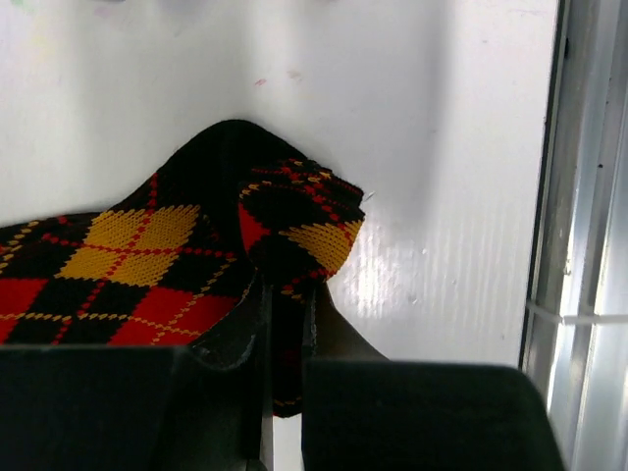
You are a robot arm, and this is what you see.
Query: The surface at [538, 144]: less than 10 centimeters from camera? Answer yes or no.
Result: No.
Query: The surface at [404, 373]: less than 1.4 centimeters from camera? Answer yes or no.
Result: No.
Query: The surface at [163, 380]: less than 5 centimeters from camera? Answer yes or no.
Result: Yes.
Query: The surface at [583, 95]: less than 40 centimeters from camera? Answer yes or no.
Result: Yes.
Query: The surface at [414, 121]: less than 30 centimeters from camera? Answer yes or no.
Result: Yes.
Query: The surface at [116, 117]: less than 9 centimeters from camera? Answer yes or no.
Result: No.
